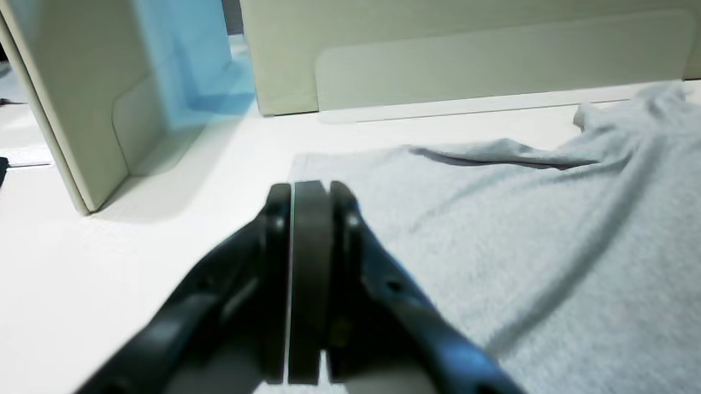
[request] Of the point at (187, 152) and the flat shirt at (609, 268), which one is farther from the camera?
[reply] point at (187, 152)
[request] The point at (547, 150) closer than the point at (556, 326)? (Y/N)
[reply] N
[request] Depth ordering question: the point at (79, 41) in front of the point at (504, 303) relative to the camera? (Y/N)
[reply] N
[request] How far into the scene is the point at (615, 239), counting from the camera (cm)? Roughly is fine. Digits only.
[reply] 44
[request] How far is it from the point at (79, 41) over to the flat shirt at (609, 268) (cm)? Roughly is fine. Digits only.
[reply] 64
